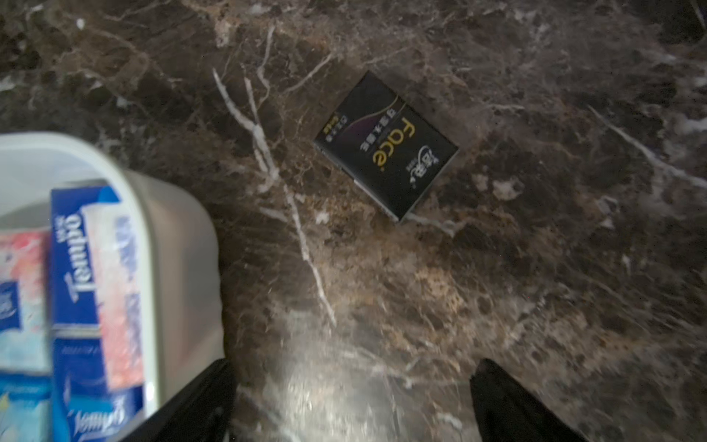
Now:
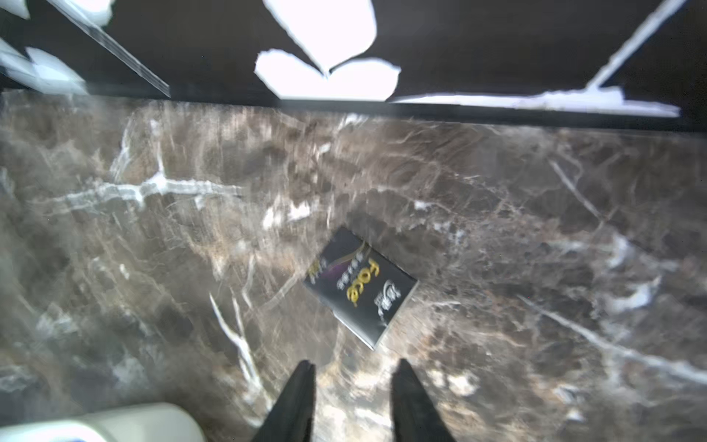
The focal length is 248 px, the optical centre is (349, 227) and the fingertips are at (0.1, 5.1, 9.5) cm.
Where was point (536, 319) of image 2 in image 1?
[600, 133]
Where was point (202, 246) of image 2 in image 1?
[200, 6]
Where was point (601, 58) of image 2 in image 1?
out of view
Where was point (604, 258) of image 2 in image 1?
[693, 75]
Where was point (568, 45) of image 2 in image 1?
out of view
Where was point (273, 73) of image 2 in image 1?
out of view
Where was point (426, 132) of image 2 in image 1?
out of view
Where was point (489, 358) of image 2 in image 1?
[540, 166]
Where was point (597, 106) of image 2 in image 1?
out of view
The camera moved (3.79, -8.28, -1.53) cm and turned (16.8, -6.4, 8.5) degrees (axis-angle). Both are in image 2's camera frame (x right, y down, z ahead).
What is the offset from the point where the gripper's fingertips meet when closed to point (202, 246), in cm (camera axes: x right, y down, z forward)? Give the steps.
In image 1: (200, 6)
Lens distortion: small, but non-square pixels can throw off triangulation
Depth ≈ 22.1 cm
Right of the camera = (x - centre x) * depth / focal length = (202 - 349) * 22.1 / 248 = -13.1 cm
Down from the camera = (y - centre y) * depth / focal length = (246 - 227) * 22.1 / 248 = 1.7 cm
Offset = (right, down, depth) - fingertips = (-13.1, 1.7, 22.1) - (0.1, 5.1, 9.5) = (-13.2, -3.4, 12.6) cm
Between the fingers? no
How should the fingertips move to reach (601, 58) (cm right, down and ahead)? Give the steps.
In image 1: out of view, so can't triangulate
Depth ≈ 16.0 cm
Right of the camera ≈ 16.3 cm
Down from the camera ≈ -10.2 cm
Offset = (right, down, depth) - fingertips = (16.3, -10.2, 16.0) - (0.1, 5.1, 9.5) = (16.2, -15.3, 6.5) cm
Between the fingers? no
